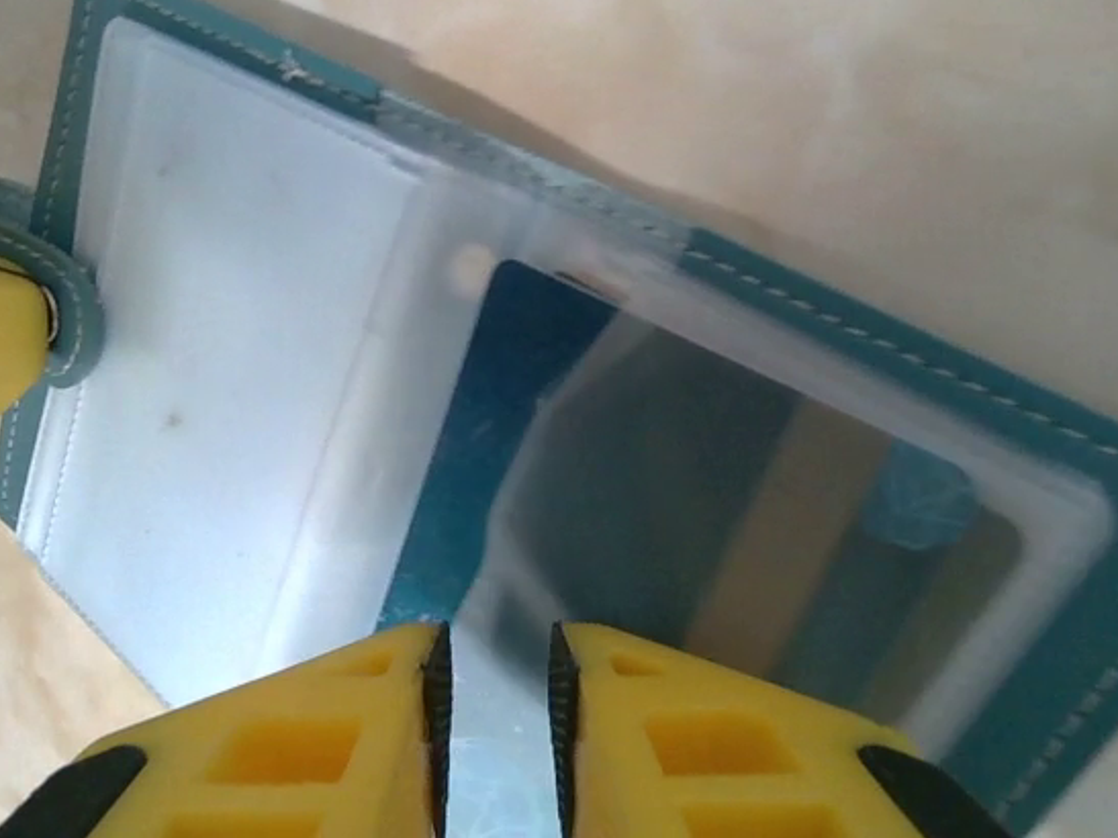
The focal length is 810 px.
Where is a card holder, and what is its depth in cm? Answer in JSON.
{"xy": [420, 375], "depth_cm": 9.8}
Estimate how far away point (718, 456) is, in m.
0.08
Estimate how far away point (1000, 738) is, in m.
0.08
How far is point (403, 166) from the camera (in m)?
0.10
